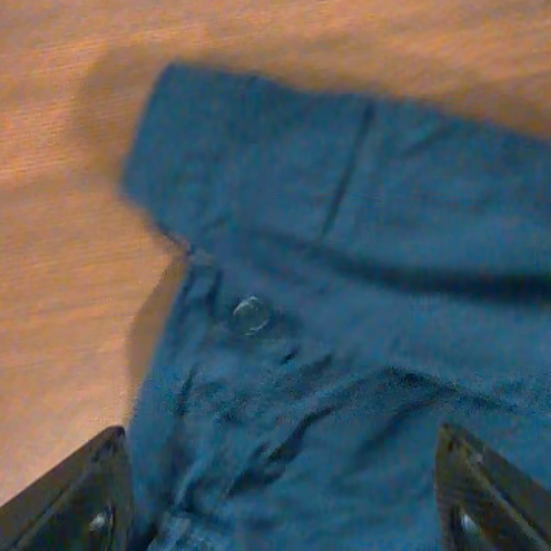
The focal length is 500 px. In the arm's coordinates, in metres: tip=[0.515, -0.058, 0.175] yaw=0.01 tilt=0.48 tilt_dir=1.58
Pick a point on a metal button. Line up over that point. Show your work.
Metal button: at (252, 312)
Where the gripper would land: (286, 346)
Offset right in the picture ≈ -0.018 m
Offset up in the picture ≈ 0.018 m
Picture right, in the arm's axes = (cos(yaw), sin(yaw)) = (cos(0.01), sin(0.01)) = (1.000, 0.010)
Picture up, in the arm's axes = (-sin(yaw), cos(yaw)) = (-0.010, 1.000)
Move = offset right × picture right + offset up × picture up = -0.018 × (1.000, 0.010) + 0.018 × (-0.010, 1.000) = (-0.018, 0.018) m
New position = tip + move = (0.515, -0.058) + (-0.018, 0.018) = (0.497, -0.040) m
Distance to move = √((-0.018)² + 0.018²) = 0.025 m
Lined up before the move (within 0.02 m)? 0.025 ≥ 0.02, so no
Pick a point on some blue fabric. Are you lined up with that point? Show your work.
Blue fabric: at (513, 289)
Where the gripper would land: (286, 346)
Offset right in the picture ≈ 0.109 m
Offset up in the picture ≈ 0.031 m
Picture right, in the arm's axes = (cos(yaw), sin(yaw)) = (cos(0.01), sin(0.01)) = (1.000, 0.010)
Picture up, in the arm's axes = (-sin(yaw), cos(yaw)) = (-0.010, 1.000)
Move = offset right × picture right + offset up × picture up = 0.109 × (1.000, 0.010) + 0.031 × (-0.010, 1.000) = (0.109, 0.032) m
New position = tip + move = (0.515, -0.058) + (0.109, 0.032) = (0.624, -0.026) m
Distance to move = √(0.109² + 0.032²) = 0.114 m
Lined up (within 0.02 m)? 0.114 ≥ 0.02, so no
